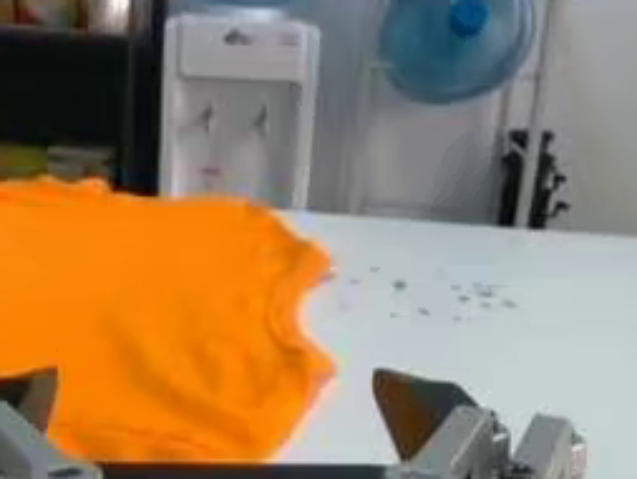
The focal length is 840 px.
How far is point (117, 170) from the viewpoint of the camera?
1879 mm

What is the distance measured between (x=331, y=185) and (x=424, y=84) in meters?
0.471

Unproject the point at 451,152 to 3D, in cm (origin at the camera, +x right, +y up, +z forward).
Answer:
(29.7, 20.2, 199.3)

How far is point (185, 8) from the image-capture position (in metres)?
1.692

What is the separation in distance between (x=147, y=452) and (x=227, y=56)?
125.5cm

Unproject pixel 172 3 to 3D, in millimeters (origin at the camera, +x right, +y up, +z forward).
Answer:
(-312, 501, 1732)

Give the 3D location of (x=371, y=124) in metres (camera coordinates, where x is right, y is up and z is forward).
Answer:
(0.114, 0.265, 1.962)

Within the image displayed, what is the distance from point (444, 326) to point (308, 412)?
5.59 inches

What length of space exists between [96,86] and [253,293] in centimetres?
147.3

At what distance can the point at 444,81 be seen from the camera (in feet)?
5.115

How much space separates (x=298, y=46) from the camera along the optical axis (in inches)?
60.53

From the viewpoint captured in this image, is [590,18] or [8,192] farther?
[590,18]

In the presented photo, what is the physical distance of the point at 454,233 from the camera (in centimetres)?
70.5

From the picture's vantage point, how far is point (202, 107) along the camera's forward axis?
1578mm

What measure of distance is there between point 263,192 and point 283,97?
7.86 inches

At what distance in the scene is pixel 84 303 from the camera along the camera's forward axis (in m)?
0.498

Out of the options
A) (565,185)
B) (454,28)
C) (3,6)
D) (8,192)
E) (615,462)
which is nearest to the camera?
(615,462)

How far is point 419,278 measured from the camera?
596mm

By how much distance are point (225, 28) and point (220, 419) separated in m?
1.233

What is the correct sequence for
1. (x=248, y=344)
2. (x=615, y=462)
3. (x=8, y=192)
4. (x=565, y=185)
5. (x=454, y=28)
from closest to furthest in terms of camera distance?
(x=615, y=462), (x=248, y=344), (x=8, y=192), (x=454, y=28), (x=565, y=185)

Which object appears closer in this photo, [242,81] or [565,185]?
[242,81]

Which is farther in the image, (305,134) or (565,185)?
(565,185)

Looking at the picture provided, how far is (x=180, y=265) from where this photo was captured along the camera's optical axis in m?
0.572
